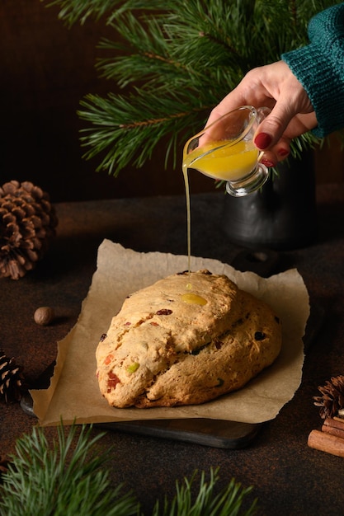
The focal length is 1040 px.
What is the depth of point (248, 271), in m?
1.264
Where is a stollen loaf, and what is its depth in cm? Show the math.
Position in the image: (185, 343)
Edges: (97, 369), (275, 315)
Size in the image = √((275 − 97)² + (369 − 315)²) = 186 px
True size ≈ 19.1 cm
Distance from the camera = focal length × true size / size in the image = 1040 × 19.1 / 186 = 106.8 cm
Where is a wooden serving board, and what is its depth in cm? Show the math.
Position in the image: (199, 425)
Edges: (112, 430), (318, 307)
Size in the image = √((318 − 112)² + (430 − 307)²) = 240 px
True size ≈ 23.2 cm
Distance from the camera = focal length × true size / size in the image = 1040 × 23.2 / 240 = 100.5 cm
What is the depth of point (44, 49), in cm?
158.7
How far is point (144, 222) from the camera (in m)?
1.461
